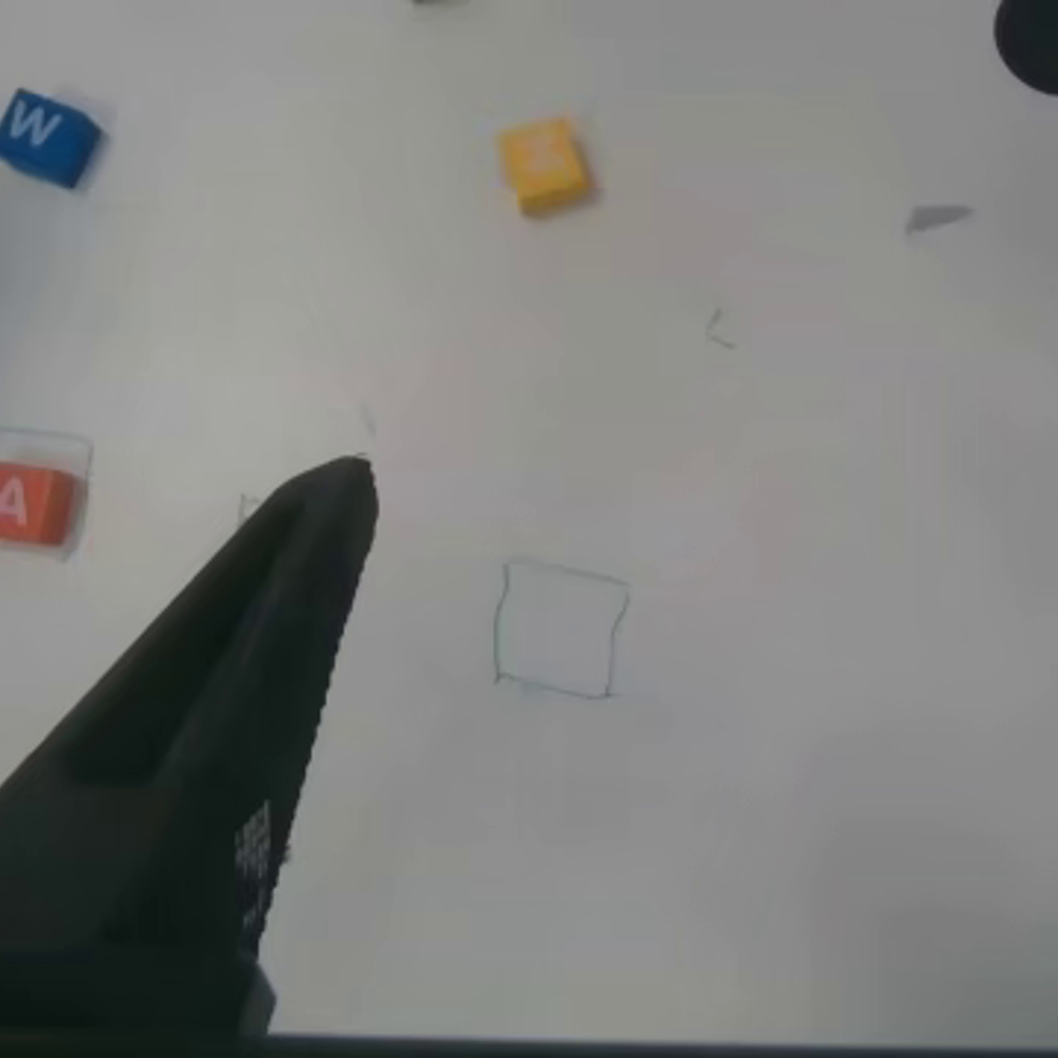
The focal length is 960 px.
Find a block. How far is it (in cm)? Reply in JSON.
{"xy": [48, 133], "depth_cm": 38.7}
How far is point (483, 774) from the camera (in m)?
0.375
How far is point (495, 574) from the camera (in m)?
0.384
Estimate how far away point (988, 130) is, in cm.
40.9
